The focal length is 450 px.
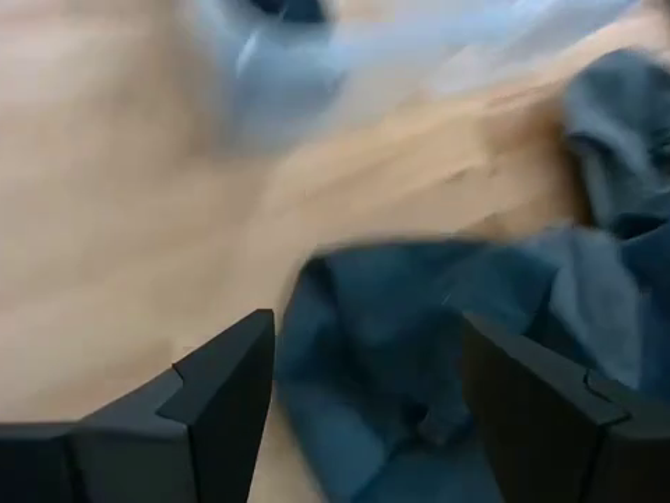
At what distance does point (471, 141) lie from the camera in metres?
0.396

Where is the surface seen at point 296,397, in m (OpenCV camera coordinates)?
(-0.021, 0.080, 0.246)

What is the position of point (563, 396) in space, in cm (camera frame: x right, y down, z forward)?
(3.4, 2.1, 6.6)

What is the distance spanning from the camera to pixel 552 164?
431mm

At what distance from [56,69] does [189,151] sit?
9.1 cm

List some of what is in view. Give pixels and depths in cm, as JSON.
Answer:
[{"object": "dark blue cap", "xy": [398, 336], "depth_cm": 25.9}]

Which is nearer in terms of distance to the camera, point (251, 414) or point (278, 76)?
point (251, 414)

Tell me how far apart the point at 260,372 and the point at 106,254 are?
214 mm

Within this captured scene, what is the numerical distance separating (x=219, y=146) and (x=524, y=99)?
0.298 metres

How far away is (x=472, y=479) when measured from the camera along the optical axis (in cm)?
27.4

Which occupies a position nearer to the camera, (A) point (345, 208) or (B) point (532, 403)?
(B) point (532, 403)

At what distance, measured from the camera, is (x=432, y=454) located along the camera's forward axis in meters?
0.268

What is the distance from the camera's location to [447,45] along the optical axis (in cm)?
40.7

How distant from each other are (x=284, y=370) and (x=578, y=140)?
1.104 feet

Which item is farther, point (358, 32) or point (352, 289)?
point (358, 32)

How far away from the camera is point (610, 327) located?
12.09 inches

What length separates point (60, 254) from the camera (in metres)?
0.256

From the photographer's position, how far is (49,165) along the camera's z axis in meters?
0.262
